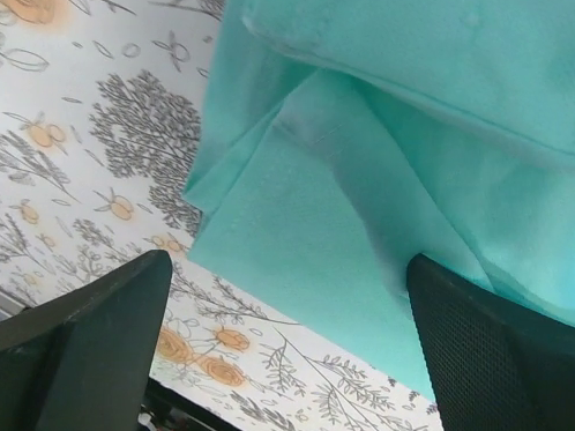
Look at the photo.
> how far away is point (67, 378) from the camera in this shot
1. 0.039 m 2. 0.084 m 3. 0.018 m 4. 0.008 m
2
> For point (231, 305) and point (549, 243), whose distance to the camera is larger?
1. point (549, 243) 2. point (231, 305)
2
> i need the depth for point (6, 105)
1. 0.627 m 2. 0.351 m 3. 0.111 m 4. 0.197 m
4
